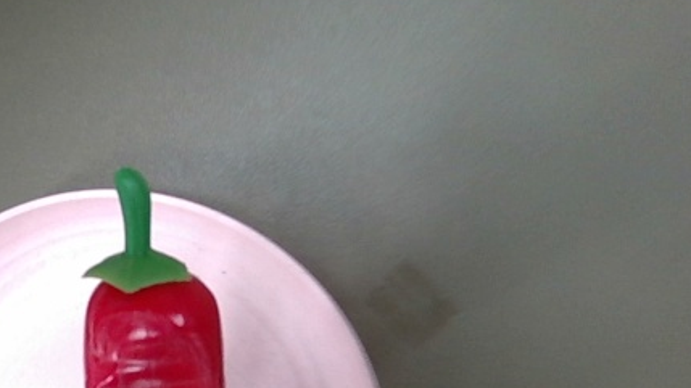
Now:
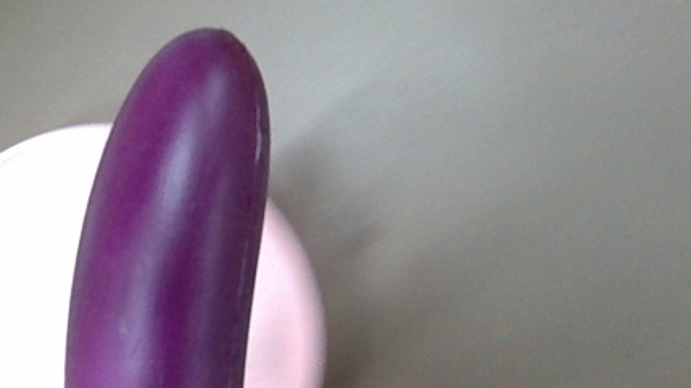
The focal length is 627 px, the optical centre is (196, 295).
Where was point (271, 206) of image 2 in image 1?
[322, 283]
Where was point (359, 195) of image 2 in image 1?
[429, 268]
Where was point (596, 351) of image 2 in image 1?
out of view
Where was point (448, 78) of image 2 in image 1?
[534, 129]
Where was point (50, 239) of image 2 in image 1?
[48, 324]
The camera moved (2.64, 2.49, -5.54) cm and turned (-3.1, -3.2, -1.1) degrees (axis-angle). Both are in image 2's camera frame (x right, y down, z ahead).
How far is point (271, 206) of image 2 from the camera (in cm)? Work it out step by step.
Same point in image 1: (322, 283)
Lens distortion: small
Corrected for the turn = (322, 283) rotated by (3.1, 3.2, 1.1) degrees = (360, 251)
Shift in x = 360 − 271 = 89 px
Pixels from centre = 360 − 196 = 164 px
Depth = (focal length × move right − pixels from centre × move ahead) / shift = (627 × 2.64 − 164 × (-5.54)) / 89 = (1655.28 − (-908.56)) / 89 = 2563.84 / 89 = 28.8 cm
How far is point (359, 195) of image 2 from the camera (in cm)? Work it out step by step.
Same point in image 1: (429, 268)
Lens distortion: small
Corrected for the turn = (429, 268) rotated by (3.1, 3.2, 1.1) degrees = (472, 238)
Shift in x = 472 − 359 = 113 px
Pixels from centre = 472 − 196 = 276 px
Depth = (focal length × move right − pixels from centre × move ahead) / shift = (627 × 2.64 − 276 × (-5.54)) / 113 = (1655.28 − (-1529.04)) / 113 = 3184.32 / 113 = 28.2 cm
